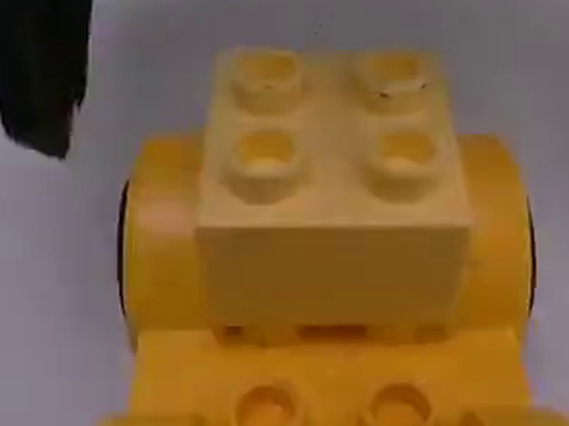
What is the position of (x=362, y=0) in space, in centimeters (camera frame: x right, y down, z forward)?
(2.0, -5.5, 19.3)

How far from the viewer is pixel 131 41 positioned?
0.602 feet

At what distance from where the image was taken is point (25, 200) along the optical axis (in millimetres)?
149

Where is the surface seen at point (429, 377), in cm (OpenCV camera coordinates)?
(2.0, 2.2, 10.0)

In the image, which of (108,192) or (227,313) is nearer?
(227,313)

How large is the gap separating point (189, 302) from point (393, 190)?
34mm

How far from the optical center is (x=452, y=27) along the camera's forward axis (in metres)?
0.184

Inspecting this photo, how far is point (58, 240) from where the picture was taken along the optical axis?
0.142 meters

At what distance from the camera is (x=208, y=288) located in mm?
95

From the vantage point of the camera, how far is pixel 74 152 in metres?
0.158

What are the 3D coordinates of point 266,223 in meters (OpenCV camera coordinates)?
(-0.002, 0.001, 0.089)

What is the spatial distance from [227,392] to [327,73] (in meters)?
0.046

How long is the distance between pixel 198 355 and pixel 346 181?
0.032 meters

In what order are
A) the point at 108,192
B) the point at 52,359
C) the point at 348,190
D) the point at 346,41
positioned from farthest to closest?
the point at 346,41 → the point at 108,192 → the point at 52,359 → the point at 348,190

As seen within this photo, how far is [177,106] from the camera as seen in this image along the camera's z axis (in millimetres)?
167

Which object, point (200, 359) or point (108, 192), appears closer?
point (200, 359)

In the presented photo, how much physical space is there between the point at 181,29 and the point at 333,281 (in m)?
0.111

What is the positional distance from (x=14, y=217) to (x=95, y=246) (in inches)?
0.71

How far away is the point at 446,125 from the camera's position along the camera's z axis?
0.099m

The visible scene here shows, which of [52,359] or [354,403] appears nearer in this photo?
[354,403]

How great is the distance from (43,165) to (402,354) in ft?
0.290

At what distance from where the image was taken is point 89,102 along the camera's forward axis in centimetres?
16.9

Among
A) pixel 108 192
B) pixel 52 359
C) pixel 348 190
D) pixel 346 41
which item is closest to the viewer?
pixel 348 190
